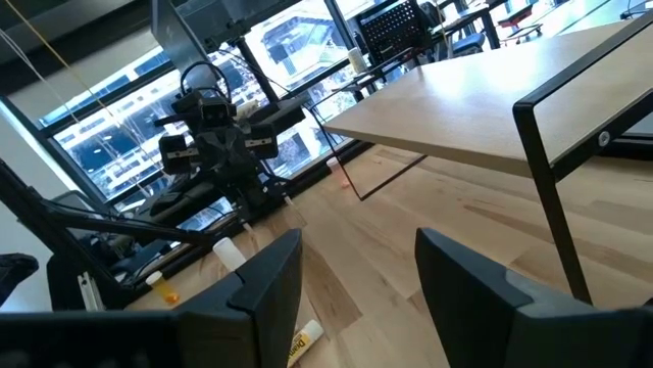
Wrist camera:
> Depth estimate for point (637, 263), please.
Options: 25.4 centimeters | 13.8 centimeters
25.4 centimeters
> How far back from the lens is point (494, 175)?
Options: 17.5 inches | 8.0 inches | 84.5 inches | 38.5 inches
17.5 inches
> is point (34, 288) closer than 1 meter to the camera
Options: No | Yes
No
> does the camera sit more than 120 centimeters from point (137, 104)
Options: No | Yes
Yes
